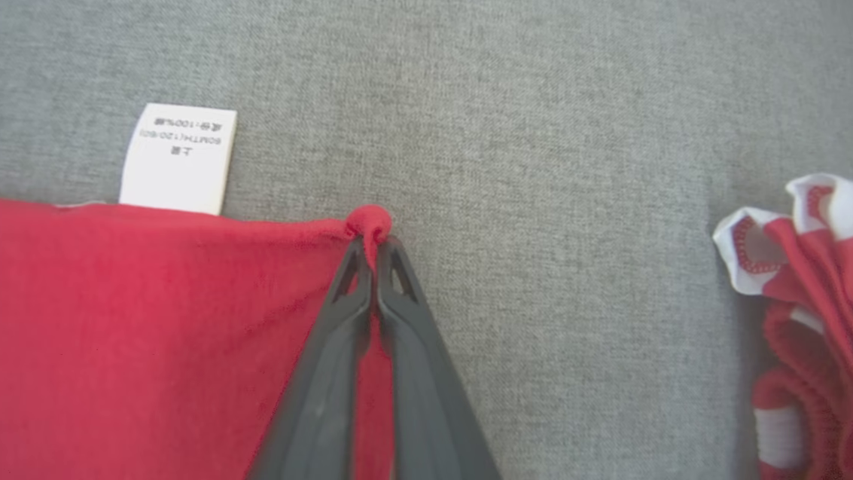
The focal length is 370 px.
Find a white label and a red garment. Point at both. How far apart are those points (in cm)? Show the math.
White label: pixel (181, 142), depth ≈ 10.5 cm
Red garment: pixel (111, 319), depth ≈ 9.6 cm
Gap across the image ≈ 5.1 cm
Depth gap = 10.5 − 9.6 = 0.9 cm
Straight-line distance = √(gap across the image² + depth gap²) = √(5.1² + 0.9²) = 5.2 cm
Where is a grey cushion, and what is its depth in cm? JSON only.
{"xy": [563, 93], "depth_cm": 12.2}
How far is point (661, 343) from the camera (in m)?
0.113
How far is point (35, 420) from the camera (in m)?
0.091
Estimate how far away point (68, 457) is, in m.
0.091
